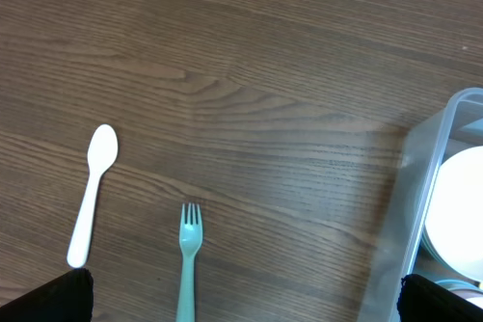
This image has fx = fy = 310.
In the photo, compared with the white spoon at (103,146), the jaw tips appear lower.
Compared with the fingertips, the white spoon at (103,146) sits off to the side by 16.2 cm to the left.
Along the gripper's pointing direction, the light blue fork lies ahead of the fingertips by 20.8 cm.
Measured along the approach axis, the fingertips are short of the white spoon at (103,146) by 25.5 cm.
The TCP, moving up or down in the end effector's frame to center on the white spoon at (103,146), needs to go 5.2 cm down.
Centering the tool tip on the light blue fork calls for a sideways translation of 6.2 cm to the left.
